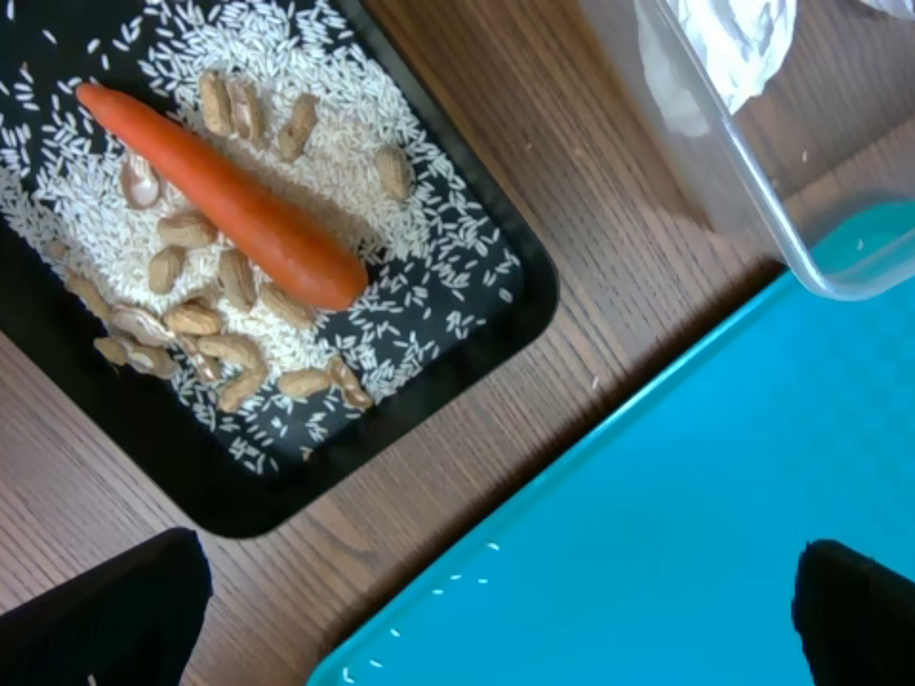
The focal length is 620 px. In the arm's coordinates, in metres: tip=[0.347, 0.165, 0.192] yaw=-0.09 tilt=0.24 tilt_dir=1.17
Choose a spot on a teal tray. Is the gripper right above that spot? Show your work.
Teal tray: pixel (809, 460)
Going straight down, the gripper lands at: (469, 321)
Gap right in the image ≈ 0.171 m
Gap up in the image ≈ -0.072 m
Image right, in the arm's axes = (cos(yaw), sin(yaw)) = (cos(-0.09), sin(-0.09)) = (0.996, -0.090)
Image up, in the arm's axes = (-sin(yaw), cos(yaw)) = (0.090, 0.996)
Move = gap right * image right + gap up * image up = 0.171 * (0.996, -0.090) + (-0.072) * (0.090, 0.996) = (0.164, -0.087) m
Goal = tip + move = (0.347, 0.165) + (0.164, -0.087) = (0.511, 0.078) m
Length of the move = sqrt(0.164^2 + (-0.087)^2) = 0.186 m
Lined up (within 0.02 m)? 0.186 >= 0.02, so no
